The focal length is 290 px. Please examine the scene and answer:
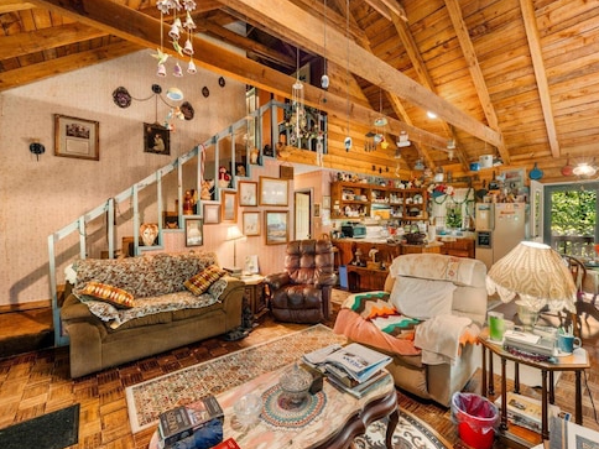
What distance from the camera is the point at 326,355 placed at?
69.4 inches

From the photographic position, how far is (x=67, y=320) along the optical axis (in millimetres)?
2537

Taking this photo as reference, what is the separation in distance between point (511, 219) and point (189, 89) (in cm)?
684

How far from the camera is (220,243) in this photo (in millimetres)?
4562

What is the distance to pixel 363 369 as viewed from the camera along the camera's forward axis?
5.11 ft

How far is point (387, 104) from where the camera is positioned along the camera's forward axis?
6.63m

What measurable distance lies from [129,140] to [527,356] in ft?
17.7

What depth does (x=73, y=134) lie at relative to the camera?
4.17 metres

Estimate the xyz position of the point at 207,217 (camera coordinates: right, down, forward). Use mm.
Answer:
(-1331, -112, 4269)

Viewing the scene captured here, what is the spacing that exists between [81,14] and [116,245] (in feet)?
10.5

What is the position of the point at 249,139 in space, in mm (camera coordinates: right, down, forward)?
(-807, -1399, 4758)

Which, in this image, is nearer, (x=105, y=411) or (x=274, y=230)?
(x=105, y=411)

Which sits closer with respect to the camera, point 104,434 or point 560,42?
point 104,434

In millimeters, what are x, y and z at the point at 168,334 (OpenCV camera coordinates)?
(-1337, 1132, 3044)

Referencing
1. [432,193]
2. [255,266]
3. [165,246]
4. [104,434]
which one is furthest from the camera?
[432,193]

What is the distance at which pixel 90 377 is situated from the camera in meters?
2.64

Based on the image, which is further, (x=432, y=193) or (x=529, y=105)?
(x=432, y=193)

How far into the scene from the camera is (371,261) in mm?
5319

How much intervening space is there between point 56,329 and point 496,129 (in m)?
7.58

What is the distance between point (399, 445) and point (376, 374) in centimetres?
59

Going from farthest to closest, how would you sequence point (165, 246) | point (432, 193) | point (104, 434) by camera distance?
1. point (432, 193)
2. point (165, 246)
3. point (104, 434)

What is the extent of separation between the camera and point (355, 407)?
1.42 meters

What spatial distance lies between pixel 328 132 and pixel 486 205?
12.8ft
